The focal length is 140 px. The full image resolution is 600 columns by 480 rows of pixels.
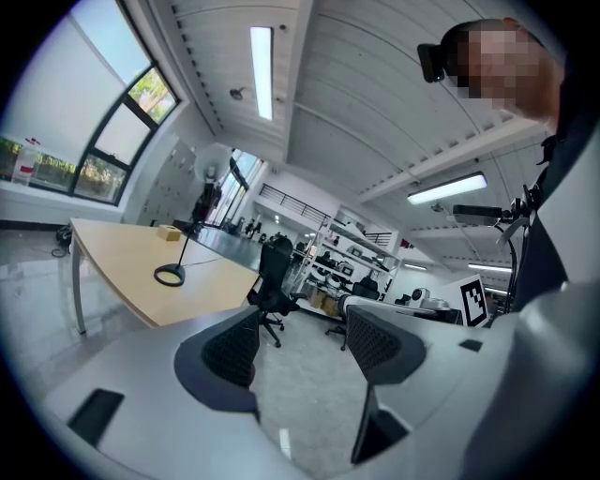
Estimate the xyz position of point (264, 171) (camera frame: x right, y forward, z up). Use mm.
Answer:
(-1257, 4535, 2334)

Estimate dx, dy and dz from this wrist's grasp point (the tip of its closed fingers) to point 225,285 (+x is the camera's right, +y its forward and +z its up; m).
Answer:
(-0.443, 0.625, -0.217)

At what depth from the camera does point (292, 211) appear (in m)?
4.747

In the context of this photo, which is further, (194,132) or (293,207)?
(293,207)

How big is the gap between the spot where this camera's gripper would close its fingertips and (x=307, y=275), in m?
2.487

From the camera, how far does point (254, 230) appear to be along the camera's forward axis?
4678 millimetres

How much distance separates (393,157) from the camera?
5.382 ft

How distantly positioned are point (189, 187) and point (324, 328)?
3.662 m

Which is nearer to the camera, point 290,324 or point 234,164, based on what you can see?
point 290,324

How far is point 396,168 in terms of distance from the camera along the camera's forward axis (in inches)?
71.62

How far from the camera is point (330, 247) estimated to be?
2.735 meters

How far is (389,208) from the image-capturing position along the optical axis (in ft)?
9.893

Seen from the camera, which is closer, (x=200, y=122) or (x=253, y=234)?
(x=200, y=122)

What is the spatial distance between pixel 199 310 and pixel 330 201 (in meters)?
4.895

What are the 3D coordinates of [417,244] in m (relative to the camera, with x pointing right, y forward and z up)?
(3.417, 3.476, -0.167)

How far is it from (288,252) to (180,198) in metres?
2.503

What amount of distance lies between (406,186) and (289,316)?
9.738 ft

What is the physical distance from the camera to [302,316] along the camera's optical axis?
7.608 ft

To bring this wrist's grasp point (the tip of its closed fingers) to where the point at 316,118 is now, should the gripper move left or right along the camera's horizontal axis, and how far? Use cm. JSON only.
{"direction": "right", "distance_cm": 20.3}

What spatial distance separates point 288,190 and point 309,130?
112.85 inches

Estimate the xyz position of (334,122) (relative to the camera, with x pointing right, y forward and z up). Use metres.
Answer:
(0.414, 1.463, 1.466)

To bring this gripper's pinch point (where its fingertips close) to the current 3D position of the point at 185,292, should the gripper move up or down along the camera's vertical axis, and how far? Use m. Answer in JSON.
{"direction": "down", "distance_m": 0.173}

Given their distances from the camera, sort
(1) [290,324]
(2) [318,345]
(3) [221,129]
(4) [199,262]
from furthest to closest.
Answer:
(3) [221,129] > (1) [290,324] > (2) [318,345] > (4) [199,262]

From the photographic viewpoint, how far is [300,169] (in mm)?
2946

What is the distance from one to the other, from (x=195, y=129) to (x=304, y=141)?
2213mm

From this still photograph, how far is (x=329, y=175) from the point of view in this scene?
2.981 metres

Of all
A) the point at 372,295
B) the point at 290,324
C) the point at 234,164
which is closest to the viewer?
the point at 290,324
